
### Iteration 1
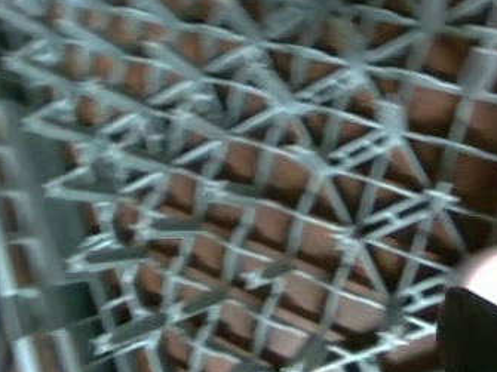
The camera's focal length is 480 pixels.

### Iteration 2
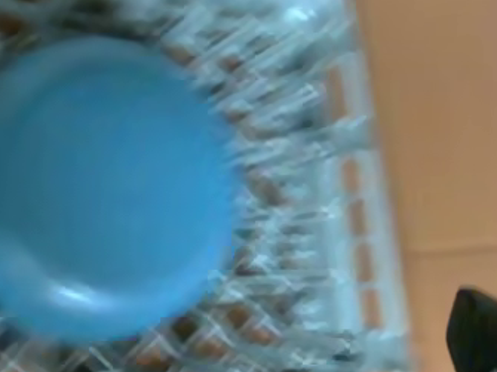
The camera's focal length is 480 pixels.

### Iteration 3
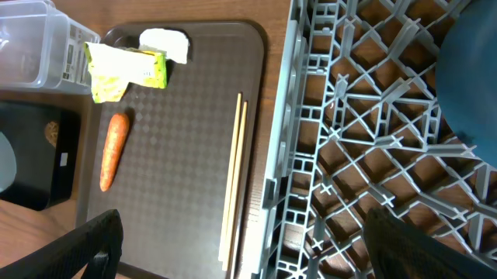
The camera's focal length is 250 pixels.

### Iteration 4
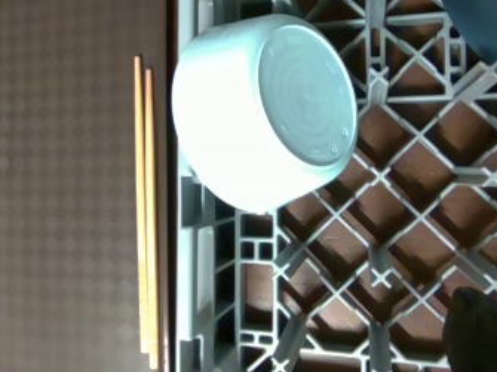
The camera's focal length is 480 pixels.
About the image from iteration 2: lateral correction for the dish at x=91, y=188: left
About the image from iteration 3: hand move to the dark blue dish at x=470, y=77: 19cm to the right / 3cm up / 14cm forward
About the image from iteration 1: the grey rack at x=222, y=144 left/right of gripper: right
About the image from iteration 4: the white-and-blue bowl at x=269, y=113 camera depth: 25cm
